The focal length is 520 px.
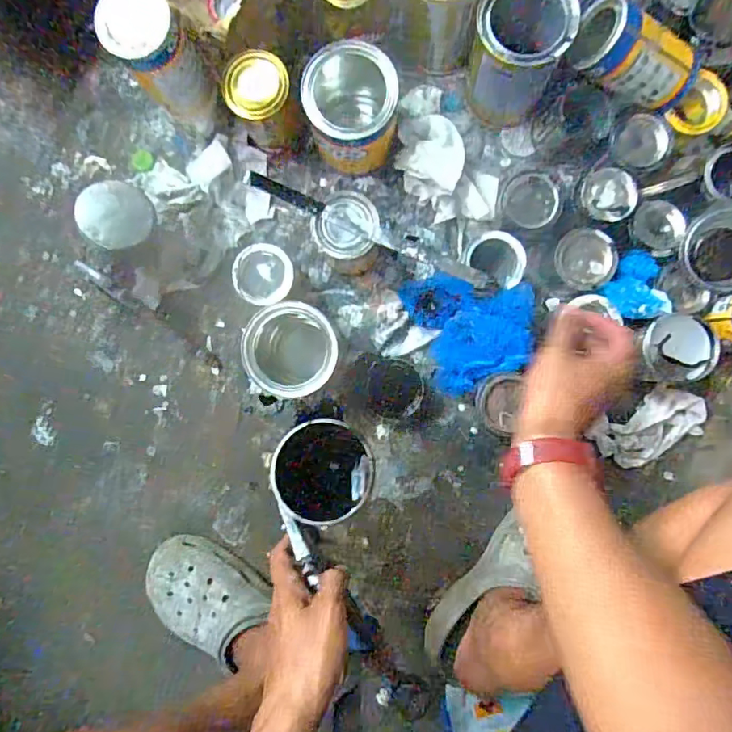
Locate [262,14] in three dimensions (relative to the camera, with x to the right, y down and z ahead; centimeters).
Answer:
(-11.4, -38.7, 57.4)

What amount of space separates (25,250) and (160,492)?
37.7 cm

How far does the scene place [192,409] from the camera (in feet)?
2.335

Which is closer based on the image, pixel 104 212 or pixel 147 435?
pixel 104 212

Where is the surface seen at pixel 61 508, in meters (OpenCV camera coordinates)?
(-0.421, 0.197, 0.720)

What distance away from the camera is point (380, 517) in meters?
0.705

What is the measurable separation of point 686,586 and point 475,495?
350mm

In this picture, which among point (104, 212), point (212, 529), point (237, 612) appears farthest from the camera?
point (212, 529)

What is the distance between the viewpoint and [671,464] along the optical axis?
2.248ft

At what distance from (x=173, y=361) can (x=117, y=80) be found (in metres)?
0.380

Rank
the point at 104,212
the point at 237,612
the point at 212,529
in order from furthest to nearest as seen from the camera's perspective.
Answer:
the point at 212,529, the point at 237,612, the point at 104,212

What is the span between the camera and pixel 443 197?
0.664m

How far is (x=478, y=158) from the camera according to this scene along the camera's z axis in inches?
26.94

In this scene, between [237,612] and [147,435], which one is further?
[147,435]

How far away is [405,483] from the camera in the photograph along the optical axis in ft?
2.310

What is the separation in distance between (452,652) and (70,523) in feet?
1.760

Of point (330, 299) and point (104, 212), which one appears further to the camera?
point (330, 299)

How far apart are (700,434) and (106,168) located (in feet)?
2.820

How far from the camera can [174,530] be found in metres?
0.708

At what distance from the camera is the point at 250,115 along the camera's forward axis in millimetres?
587

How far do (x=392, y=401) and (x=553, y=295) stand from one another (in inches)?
10.12

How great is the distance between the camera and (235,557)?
68.3 cm

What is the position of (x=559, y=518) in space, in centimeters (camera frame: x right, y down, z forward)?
(14.0, 11.0, 37.8)
